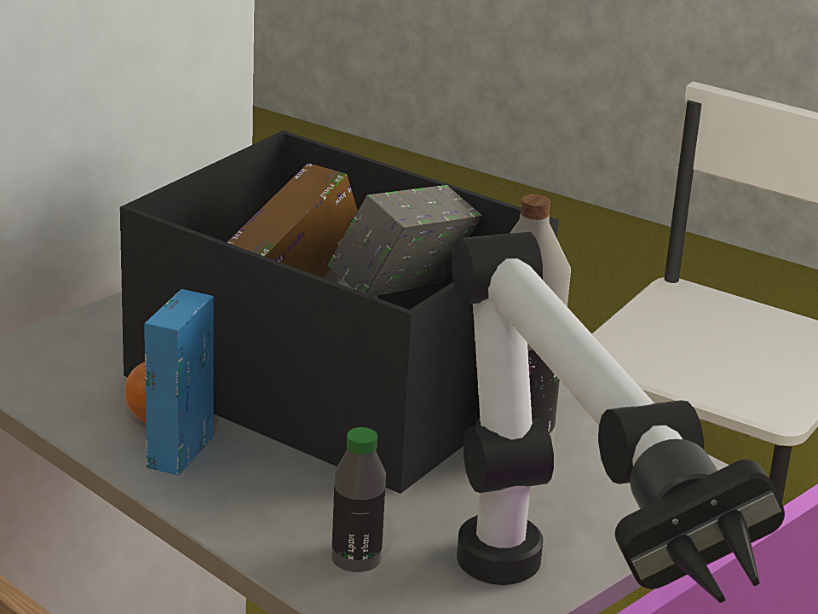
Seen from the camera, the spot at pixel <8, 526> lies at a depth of 2.50 metres.
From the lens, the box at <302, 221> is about 2.14 metres away.
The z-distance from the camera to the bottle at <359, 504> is 1.85 metres.
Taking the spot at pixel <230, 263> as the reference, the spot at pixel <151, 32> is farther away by 0.32 metres.
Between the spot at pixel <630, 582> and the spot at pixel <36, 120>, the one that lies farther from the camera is the spot at pixel <36, 120>.
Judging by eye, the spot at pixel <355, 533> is 1.87 metres from the camera.
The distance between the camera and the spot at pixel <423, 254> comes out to 2.14 metres.
